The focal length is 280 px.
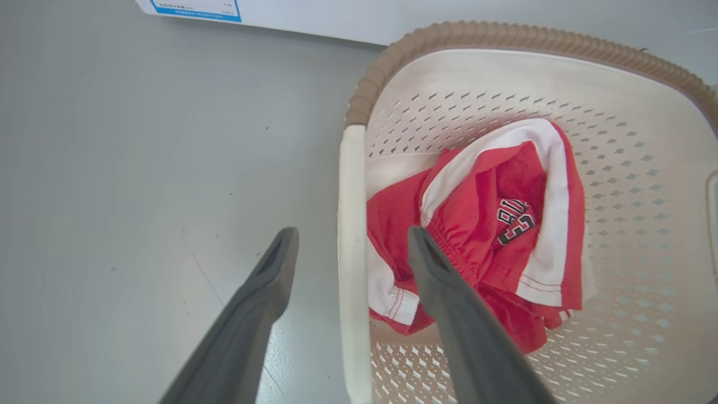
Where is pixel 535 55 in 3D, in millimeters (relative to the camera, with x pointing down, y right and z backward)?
(-80, 105, -157)

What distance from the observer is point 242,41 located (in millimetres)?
260

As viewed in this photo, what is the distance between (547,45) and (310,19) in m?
0.184

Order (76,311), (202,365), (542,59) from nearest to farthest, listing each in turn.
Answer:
(202,365), (542,59), (76,311)

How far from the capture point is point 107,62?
23.7 centimetres

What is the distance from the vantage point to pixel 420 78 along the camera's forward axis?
15.8 cm

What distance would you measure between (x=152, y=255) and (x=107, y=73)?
0.168 m

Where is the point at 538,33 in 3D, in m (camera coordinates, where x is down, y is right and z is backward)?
(-0.084, 0.096, -0.140)

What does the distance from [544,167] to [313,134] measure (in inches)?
8.18

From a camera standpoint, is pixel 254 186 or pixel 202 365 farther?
pixel 254 186

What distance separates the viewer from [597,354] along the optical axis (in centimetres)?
21.9

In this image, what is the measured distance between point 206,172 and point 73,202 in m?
0.111

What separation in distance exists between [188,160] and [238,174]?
0.146ft

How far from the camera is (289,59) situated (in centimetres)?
26.6

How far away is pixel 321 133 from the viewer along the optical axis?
0.265 meters

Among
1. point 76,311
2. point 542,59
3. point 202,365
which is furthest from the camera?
point 76,311

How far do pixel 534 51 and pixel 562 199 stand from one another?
0.125 metres

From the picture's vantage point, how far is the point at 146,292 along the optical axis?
0.740ft

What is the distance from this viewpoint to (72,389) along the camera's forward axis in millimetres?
207

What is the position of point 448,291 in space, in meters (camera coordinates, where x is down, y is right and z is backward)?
(0.027, 0.025, -0.074)

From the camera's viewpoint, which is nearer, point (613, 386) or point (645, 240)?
point (613, 386)

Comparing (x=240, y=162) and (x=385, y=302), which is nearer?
(x=385, y=302)

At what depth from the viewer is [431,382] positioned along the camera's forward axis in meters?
0.193
